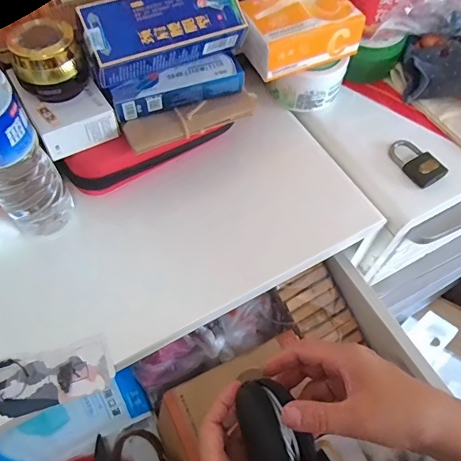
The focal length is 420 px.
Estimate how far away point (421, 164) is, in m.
0.48
